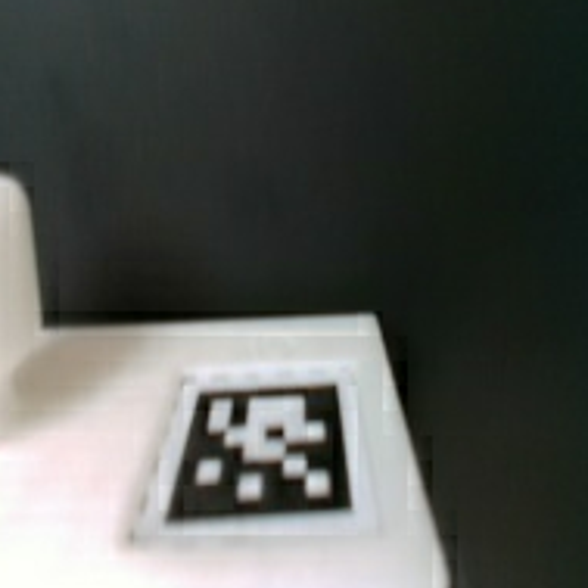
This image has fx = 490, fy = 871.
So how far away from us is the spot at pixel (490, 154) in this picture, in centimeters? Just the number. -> 8.9
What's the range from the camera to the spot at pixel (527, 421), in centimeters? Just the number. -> 9.7
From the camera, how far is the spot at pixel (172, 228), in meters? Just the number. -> 0.090
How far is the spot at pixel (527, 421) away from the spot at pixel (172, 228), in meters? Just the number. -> 0.072
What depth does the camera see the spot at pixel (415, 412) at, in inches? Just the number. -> 3.8
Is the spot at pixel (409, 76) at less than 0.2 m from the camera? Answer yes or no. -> Yes.
